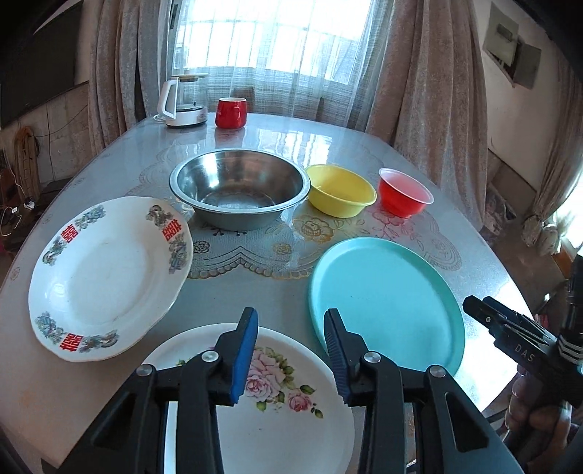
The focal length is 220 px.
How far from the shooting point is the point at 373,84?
800 mm

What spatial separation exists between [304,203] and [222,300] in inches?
7.78

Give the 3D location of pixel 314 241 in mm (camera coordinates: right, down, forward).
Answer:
(30, -16, 276)

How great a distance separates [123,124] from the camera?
0.727 metres

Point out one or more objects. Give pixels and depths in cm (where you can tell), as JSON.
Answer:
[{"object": "table", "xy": [383, 146], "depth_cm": 72.2}, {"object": "steel bowl", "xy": [239, 190], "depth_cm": 31.4}, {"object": "yellow bowl", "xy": [341, 195]}, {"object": "red mug", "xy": [230, 112], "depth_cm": 49.5}, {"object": "flowered white plate", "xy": [262, 408], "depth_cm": 13.3}, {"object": "red bowl", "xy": [405, 191]}]

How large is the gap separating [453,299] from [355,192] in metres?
0.224

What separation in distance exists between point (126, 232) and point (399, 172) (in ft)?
1.529

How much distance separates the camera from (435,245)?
329mm

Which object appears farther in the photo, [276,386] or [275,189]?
[275,189]

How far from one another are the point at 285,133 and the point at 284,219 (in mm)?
413

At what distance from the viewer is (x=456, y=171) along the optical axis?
95.4 centimetres

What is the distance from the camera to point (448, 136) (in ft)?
2.530

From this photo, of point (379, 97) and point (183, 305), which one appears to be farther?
point (379, 97)

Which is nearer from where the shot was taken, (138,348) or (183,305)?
(138,348)

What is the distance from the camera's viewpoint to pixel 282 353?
15.3 centimetres

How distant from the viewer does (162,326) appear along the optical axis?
0.164 metres

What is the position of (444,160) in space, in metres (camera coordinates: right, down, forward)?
(0.770, -0.467, 0.843)

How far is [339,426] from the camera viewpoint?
0.120 metres
